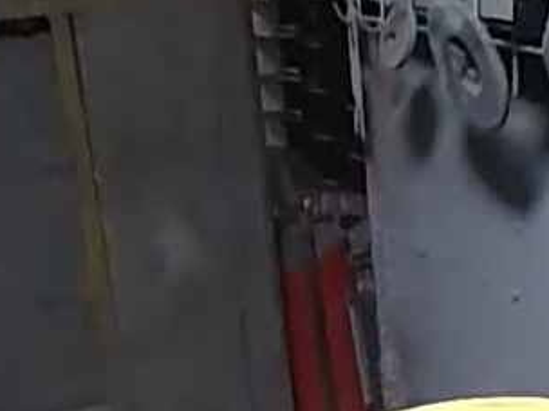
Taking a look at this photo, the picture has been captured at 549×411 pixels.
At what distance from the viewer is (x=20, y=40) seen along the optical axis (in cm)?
136.7

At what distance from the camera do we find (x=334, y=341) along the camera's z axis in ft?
5.19

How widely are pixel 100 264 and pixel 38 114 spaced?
22.3 cm

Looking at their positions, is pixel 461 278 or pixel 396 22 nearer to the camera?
pixel 396 22

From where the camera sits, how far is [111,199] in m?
1.48

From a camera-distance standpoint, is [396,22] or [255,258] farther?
[255,258]

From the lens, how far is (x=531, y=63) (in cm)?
69.6

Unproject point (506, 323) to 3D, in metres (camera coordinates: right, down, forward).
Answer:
(0.195, 0.099, 0.892)

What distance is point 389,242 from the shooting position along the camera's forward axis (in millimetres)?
1016

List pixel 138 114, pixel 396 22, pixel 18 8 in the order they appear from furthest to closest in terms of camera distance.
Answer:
pixel 138 114, pixel 18 8, pixel 396 22

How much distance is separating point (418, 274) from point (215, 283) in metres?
0.61

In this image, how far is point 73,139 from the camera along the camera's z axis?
1.41 m

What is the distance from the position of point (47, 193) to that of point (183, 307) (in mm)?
262

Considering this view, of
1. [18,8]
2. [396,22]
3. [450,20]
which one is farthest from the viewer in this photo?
[18,8]

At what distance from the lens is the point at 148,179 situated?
1509 mm

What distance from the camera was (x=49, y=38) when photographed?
137.8 centimetres

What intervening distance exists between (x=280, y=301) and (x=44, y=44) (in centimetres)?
51.8

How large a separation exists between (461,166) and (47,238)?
74.0 cm

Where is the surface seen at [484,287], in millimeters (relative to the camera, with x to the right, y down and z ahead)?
(179, 70, 906)

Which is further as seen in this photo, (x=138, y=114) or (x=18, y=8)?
(x=138, y=114)

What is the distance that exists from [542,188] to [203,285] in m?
0.84

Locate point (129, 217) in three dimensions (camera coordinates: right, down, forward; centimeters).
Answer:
(-20.1, 1.6, 150.3)

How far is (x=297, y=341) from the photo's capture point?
160.7 cm
